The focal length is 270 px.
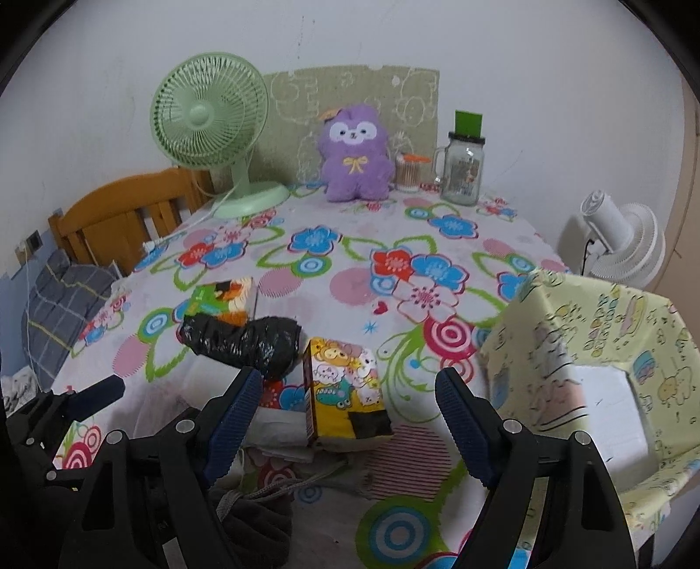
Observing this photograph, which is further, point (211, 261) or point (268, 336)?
point (211, 261)

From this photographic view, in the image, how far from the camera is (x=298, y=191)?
55.4cm

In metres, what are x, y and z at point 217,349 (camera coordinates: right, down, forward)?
(-0.106, 0.040, 0.199)

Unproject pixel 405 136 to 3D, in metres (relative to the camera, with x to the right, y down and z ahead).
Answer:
(0.129, -0.366, 0.516)

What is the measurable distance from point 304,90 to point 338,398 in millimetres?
605

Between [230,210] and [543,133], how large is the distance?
2.465 ft

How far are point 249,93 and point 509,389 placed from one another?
48.3 cm

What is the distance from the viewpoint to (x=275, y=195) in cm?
49.8

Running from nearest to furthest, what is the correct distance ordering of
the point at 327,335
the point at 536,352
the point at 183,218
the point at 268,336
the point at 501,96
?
the point at 536,352, the point at 268,336, the point at 327,335, the point at 501,96, the point at 183,218

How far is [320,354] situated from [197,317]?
4.78 inches

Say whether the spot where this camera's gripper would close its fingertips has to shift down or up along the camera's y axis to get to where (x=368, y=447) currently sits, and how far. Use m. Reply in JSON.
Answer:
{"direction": "down", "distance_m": 0.058}

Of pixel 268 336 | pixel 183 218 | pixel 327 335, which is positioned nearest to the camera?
pixel 268 336

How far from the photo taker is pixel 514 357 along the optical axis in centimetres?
14.3

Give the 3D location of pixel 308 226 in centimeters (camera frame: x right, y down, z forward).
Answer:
(-6.2, -11.5, 41.0)

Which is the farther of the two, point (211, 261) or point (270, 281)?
point (211, 261)

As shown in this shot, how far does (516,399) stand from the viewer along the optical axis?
0.128 m

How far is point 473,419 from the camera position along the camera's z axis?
0.250 feet

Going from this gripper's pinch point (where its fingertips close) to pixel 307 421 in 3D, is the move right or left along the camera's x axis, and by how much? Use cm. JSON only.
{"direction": "left", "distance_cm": 2.5}

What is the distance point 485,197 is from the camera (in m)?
0.514

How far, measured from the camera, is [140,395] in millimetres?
187

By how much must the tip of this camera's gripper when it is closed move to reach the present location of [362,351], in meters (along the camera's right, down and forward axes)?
(0.009, 0.001, 0.065)

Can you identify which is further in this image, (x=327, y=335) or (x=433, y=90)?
(x=433, y=90)

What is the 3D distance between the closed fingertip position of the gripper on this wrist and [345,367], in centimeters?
4.6

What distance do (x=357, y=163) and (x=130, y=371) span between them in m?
0.470

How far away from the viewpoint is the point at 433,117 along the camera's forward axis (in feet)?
1.561

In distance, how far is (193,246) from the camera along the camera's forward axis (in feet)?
1.281

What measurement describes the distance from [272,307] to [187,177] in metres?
0.529
